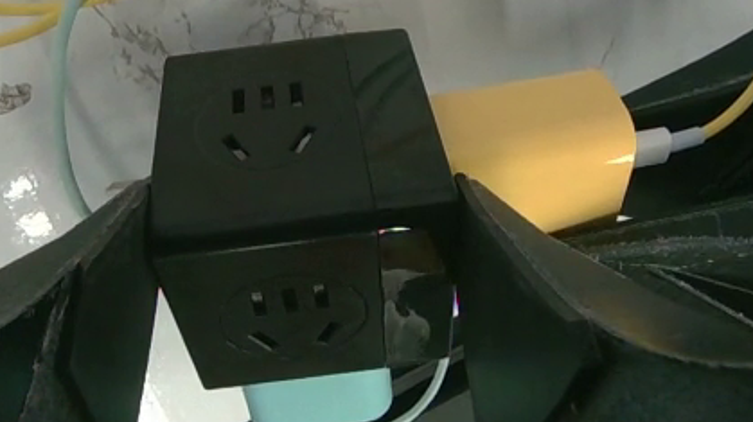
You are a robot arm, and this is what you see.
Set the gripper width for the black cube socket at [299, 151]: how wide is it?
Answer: ~2.2 inches.
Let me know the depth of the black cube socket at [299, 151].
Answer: ~5.5 inches.
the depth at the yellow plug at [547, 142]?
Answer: ~5.9 inches.
